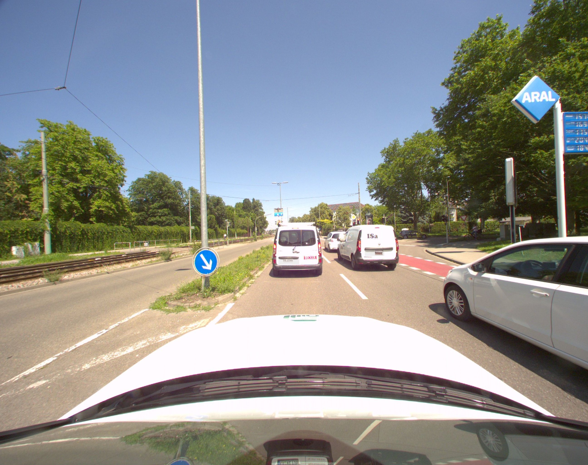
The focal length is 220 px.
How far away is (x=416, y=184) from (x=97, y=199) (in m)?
44.4

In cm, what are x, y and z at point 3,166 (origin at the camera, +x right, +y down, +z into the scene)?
(-3794, -816, 2834)

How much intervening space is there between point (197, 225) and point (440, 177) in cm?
5396

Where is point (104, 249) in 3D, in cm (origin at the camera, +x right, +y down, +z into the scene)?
(-2179, 207, 2471)

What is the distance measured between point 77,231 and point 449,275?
3016 cm

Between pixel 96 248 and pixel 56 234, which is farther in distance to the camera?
pixel 96 248

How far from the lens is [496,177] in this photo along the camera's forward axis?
1852cm

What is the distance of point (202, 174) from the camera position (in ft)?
18.4

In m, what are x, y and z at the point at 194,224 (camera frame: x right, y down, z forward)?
(-25.36, -1.52, 54.13)

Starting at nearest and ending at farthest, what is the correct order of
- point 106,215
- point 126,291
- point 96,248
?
point 126,291, point 96,248, point 106,215

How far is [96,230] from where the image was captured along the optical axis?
936 inches

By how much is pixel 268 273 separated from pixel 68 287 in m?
6.50

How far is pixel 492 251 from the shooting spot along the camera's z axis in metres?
3.16

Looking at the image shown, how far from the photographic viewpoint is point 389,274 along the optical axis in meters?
7.66

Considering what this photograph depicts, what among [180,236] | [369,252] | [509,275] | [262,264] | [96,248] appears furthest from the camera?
[180,236]

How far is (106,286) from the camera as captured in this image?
7.15 metres

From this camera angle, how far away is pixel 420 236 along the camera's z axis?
111 ft

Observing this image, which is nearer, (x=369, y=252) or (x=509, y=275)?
(x=509, y=275)

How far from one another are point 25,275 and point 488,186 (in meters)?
32.4

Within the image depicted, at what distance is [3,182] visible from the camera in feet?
93.3

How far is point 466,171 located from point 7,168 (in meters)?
54.2

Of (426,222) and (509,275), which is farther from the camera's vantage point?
(426,222)

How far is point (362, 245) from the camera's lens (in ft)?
27.4
